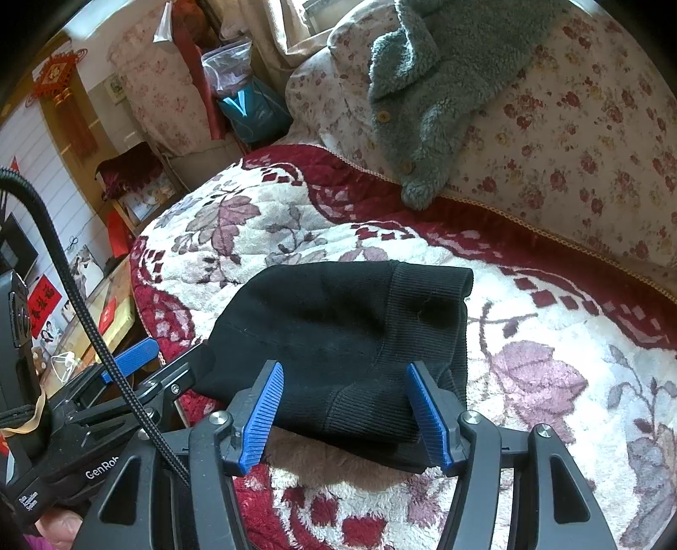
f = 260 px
Query: The surface at (x=401, y=330) to the surface at (x=317, y=460), how far?
Result: The distance of the surface at (x=401, y=330) from the surface at (x=317, y=460) is about 0.121 meters.
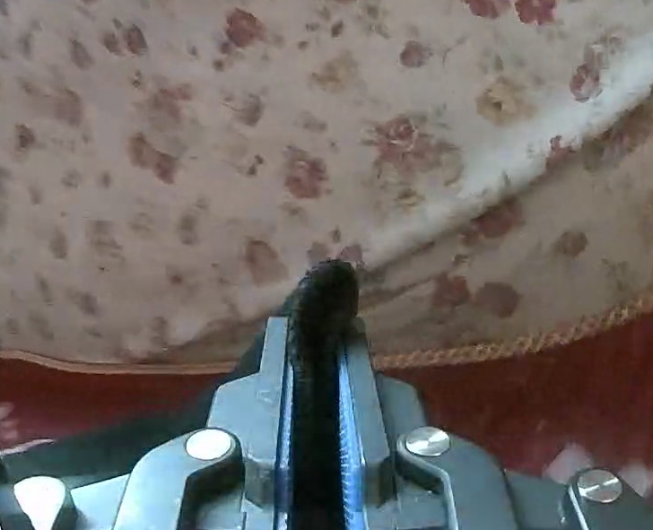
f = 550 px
Query: The surface at (x=4, y=230) to the surface at (x=178, y=148), how far?
Result: The distance of the surface at (x=4, y=230) from the surface at (x=178, y=148) is about 0.272 meters.
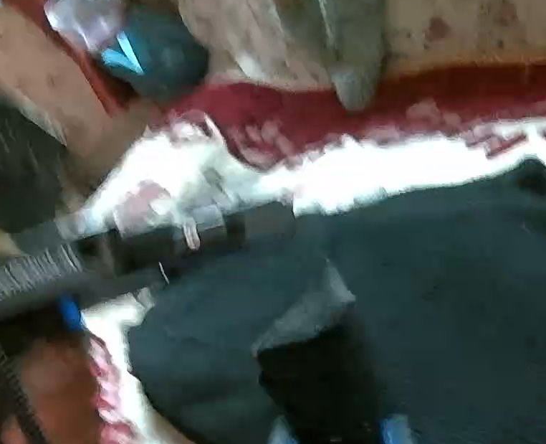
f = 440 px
Query: The surface at (x=62, y=20) to the surface at (x=318, y=150), how far?
Result: The distance of the surface at (x=62, y=20) from the surface at (x=318, y=150) is about 0.768 meters.
